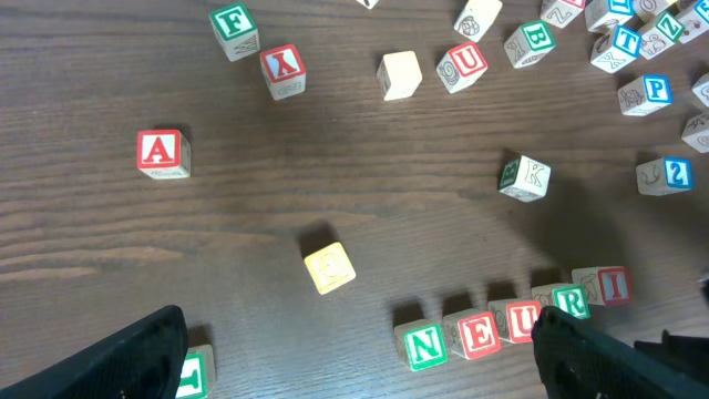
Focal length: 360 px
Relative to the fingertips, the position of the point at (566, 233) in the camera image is higher.
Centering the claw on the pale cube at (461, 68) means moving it 3.7 in to the right and 1.4 in up.
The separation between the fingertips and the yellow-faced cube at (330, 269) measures 6.9 in.
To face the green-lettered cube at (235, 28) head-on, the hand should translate 4.0 in to the left and 2.7 in up.
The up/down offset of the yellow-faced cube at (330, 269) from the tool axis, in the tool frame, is 3.7 in down.
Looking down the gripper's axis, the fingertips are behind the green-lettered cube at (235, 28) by 10.1 in.
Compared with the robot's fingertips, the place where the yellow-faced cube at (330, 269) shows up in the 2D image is higher.
